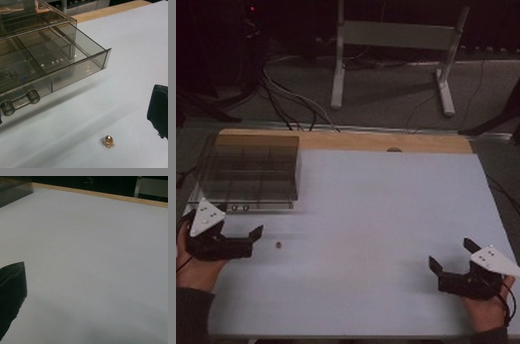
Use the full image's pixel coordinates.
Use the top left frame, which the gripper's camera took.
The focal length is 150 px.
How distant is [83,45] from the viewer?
20.6 cm

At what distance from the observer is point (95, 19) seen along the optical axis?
46.9 centimetres

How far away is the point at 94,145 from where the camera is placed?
0.650ft

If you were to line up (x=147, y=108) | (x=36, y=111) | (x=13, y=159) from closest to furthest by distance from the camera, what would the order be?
(x=13, y=159)
(x=36, y=111)
(x=147, y=108)

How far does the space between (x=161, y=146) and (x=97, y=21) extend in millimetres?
371

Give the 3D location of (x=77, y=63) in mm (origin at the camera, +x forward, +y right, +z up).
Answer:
(156, -7, 21)

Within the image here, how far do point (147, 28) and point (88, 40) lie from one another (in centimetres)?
31.8

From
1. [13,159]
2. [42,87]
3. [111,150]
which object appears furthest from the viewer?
[111,150]

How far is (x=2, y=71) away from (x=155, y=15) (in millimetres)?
504

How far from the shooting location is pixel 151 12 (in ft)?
1.750

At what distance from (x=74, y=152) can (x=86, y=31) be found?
0.317 m

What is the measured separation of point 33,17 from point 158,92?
257 millimetres

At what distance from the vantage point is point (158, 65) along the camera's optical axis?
332 millimetres

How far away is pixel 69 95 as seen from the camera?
0.252 m

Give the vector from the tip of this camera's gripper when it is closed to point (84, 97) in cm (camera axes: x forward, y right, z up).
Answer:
(13.9, 1.0, -1.5)

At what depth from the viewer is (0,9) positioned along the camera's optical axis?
246 mm

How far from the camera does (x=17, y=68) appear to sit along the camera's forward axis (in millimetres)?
191

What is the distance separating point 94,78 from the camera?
0.287 metres

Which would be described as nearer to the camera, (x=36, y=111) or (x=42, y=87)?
(x=42, y=87)

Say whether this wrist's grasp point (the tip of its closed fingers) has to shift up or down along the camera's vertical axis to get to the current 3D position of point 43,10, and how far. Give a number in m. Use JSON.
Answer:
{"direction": "up", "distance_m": 0.138}

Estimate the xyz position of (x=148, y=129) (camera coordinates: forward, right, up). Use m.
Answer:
(0.224, 0.087, -0.063)

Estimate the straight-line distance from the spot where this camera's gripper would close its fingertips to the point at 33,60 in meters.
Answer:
0.105

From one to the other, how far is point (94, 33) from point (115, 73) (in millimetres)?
155

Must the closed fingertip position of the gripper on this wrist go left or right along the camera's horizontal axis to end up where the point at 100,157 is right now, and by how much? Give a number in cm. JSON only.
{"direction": "right", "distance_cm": 2.8}

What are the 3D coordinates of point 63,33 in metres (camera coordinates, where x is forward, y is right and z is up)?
(0.220, -0.030, 0.073)

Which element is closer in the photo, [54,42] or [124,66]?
[54,42]

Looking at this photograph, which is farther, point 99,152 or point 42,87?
point 99,152
